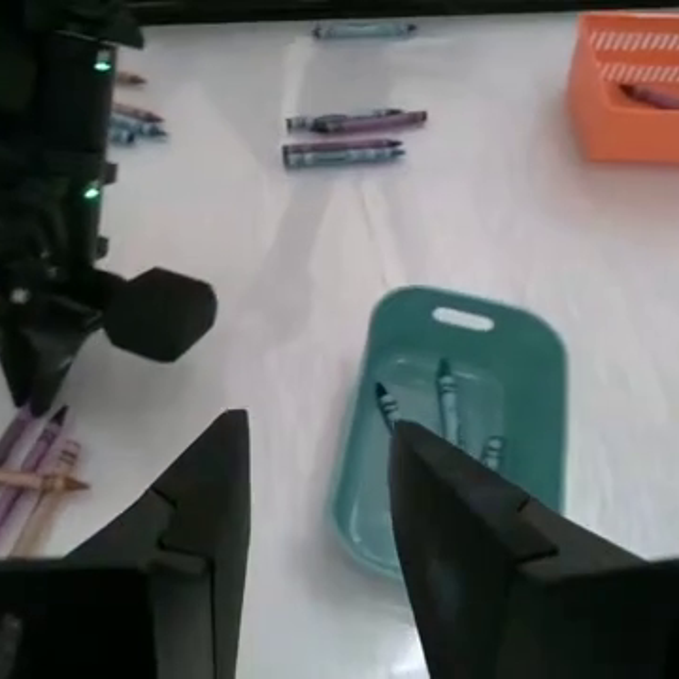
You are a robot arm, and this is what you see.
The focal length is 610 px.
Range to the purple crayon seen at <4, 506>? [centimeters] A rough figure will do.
33

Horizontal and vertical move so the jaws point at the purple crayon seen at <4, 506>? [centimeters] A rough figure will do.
left: 16, down: 14

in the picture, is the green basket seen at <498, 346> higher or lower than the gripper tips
higher

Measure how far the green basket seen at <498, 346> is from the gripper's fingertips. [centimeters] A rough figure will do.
28

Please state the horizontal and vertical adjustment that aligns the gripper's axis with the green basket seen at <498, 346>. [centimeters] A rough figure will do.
right: 12, down: 7

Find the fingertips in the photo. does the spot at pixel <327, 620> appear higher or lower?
lower

